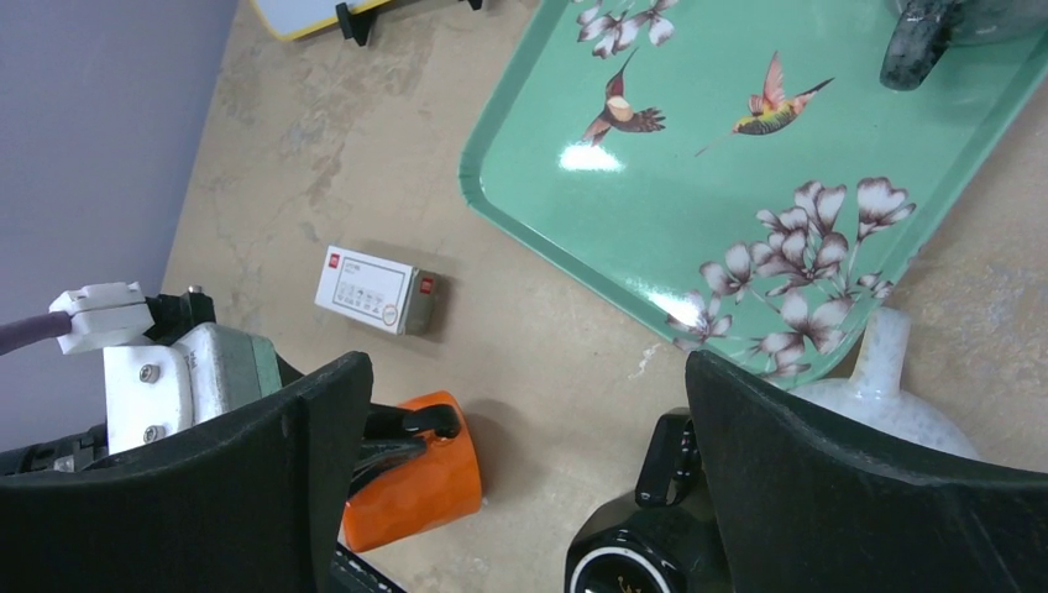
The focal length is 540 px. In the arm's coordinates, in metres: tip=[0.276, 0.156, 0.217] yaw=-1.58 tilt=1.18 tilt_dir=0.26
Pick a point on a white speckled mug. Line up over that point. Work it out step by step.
White speckled mug: pixel (868, 398)
Where the gripper would land: (718, 390)
Offset right in the image ~ 0.077 m
Offset up in the image ~ -0.009 m
Image right, in the arm's axes = (cos(yaw), sin(yaw)) = (cos(-1.58), sin(-1.58)) = (-0.009, -1.000)
Image up, in the arm's axes = (-sin(yaw), cos(yaw)) = (1.000, -0.009)
Move = offset right * image right + offset up * image up = 0.077 * (-0.009, -1.000) + (-0.009) * (1.000, -0.009) = (-0.010, -0.077) m
Goal = tip + move = (0.276, 0.156) + (-0.010, -0.077) = (0.266, 0.079) m
Length of the move = sqrt((-0.010)**2 + (-0.077)**2) = 0.078 m
Lined up to begin with (within 0.02 m)? 0.078 >= 0.02, so no
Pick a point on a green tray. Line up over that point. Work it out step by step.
Green tray: pixel (748, 243)
Where the gripper would land: (718, 390)
Offset right in the image ~ 0.024 m
Offset up in the image ~ 0.085 m
Image right, in the arm's axes = (cos(yaw), sin(yaw)) = (cos(-1.58), sin(-1.58)) = (-0.009, -1.000)
Image up, in the arm's axes = (-sin(yaw), cos(yaw)) = (1.000, -0.009)
Move = offset right * image right + offset up * image up = 0.024 * (-0.009, -1.000) + 0.085 * (1.000, -0.009) = (0.085, -0.025) m
Goal = tip + move = (0.276, 0.156) + (0.085, -0.025) = (0.361, 0.131) m
Length of the move = sqrt(0.085**2 + (-0.025)**2) = 0.089 m
Lined up to begin with (within 0.02 m)? 0.089 >= 0.02, so no
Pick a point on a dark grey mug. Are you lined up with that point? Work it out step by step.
Dark grey mug: pixel (915, 42)
Where the gripper would land: (718, 390)
Offset right in the image ~ 0.112 m
Offset up in the image ~ 0.138 m
Image right, in the arm's axes = (cos(yaw), sin(yaw)) = (cos(-1.58), sin(-1.58)) = (-0.009, -1.000)
Image up, in the arm's axes = (-sin(yaw), cos(yaw)) = (1.000, -0.009)
Move = offset right * image right + offset up * image up = 0.112 * (-0.009, -1.000) + 0.138 * (1.000, -0.009) = (0.137, -0.113) m
Goal = tip + move = (0.276, 0.156) + (0.137, -0.113) = (0.413, 0.043) m
Length of the move = sqrt(0.137**2 + (-0.113)**2) = 0.178 m
Lined up (within 0.02 m)? 0.178 >= 0.02, so no
